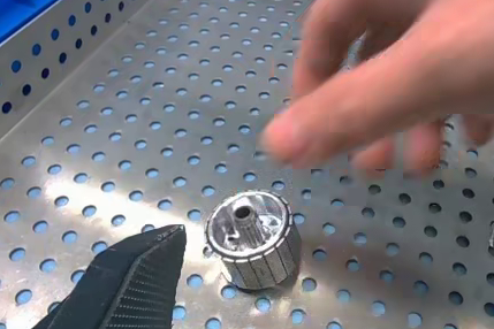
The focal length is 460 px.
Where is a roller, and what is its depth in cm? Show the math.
Pixel: (253, 238)
Edge pixels: (237, 194), (270, 289)
Apparent size = sqrt((270 - 237)^2 + (289 - 194)^2) = 101 px
Actual size ≈ 4.3 cm
Depth = focal length * actual size / apparent size = 460 * 4.3 / 101 = 19.6 cm
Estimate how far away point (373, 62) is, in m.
0.11
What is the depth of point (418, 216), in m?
0.23
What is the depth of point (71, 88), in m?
0.28
